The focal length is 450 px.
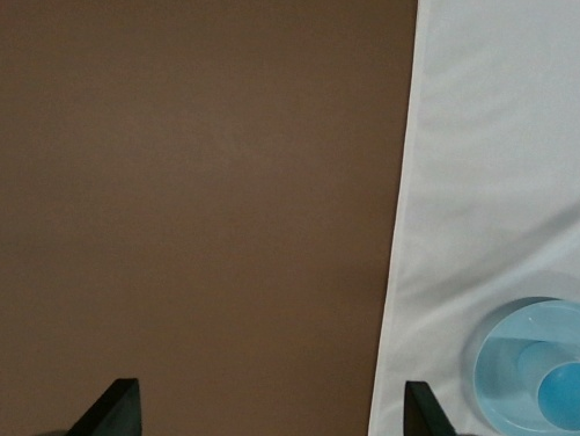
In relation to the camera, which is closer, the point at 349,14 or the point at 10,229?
the point at 349,14

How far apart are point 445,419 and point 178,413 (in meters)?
0.542

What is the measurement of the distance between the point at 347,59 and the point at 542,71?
215 millimetres

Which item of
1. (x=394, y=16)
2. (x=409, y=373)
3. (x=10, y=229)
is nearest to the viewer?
(x=394, y=16)

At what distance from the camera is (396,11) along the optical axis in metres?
0.507

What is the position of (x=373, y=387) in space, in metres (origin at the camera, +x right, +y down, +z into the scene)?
(0.104, 0.212, 0.550)

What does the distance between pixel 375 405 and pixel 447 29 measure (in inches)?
17.82

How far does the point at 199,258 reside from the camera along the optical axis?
1.842 ft

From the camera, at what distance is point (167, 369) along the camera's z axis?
58.0cm

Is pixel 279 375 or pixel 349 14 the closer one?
pixel 349 14

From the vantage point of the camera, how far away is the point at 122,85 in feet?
1.813

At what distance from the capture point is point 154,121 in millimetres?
552

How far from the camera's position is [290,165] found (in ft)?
1.763

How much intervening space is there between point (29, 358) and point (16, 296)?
87 millimetres

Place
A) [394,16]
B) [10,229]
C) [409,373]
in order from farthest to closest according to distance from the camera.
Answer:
[10,229] → [409,373] → [394,16]

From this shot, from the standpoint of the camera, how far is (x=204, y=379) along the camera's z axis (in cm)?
57.6

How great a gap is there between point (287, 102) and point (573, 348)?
0.444 m

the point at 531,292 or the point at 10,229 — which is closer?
the point at 531,292

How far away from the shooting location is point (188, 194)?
556 mm

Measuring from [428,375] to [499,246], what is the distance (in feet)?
0.583

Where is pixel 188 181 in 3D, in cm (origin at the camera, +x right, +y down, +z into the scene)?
(-12.4, -4.4, 55.4)

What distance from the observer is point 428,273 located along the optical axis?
0.528 meters

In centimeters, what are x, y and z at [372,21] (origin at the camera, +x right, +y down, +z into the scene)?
(9.3, -22.1, 51.1)
